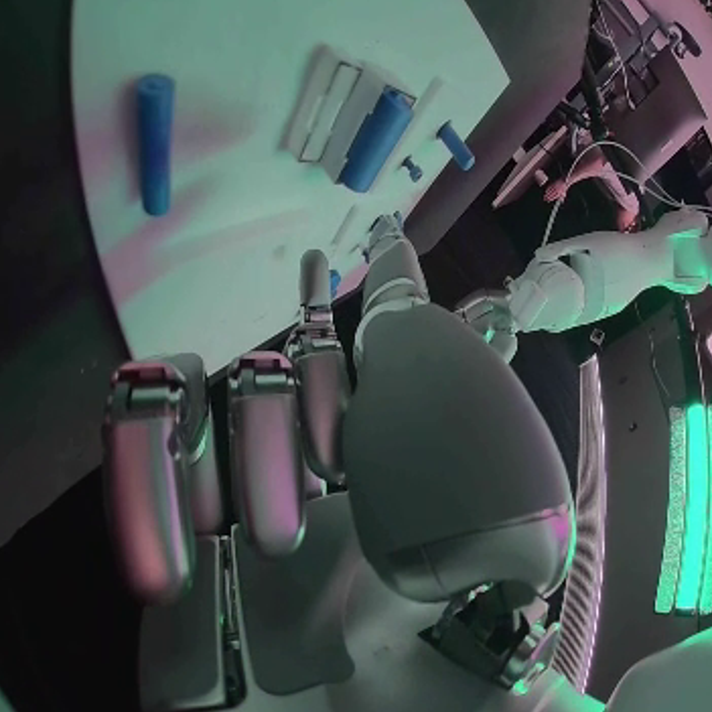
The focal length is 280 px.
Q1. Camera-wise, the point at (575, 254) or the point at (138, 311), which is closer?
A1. the point at (138, 311)

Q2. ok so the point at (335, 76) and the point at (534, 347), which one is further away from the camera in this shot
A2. the point at (534, 347)

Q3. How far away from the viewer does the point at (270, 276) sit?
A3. around 25.1 cm

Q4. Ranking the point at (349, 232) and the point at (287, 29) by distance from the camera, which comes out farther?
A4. the point at (349, 232)

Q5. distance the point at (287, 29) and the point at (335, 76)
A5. around 3.1 cm

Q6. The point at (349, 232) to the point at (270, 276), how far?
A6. around 9.6 cm

